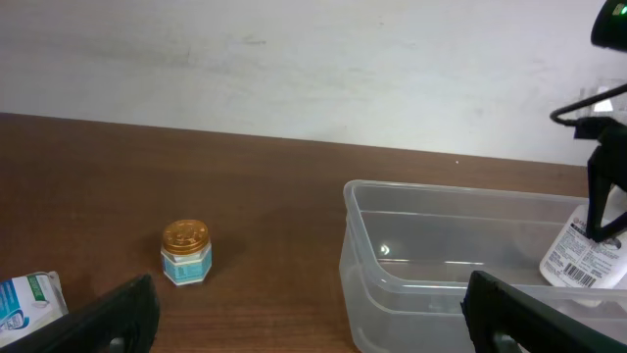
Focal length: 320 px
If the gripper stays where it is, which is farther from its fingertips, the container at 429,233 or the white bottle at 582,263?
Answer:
white bottle
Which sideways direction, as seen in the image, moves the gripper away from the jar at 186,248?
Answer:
right
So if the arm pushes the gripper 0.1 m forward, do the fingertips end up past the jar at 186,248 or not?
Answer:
Nope.
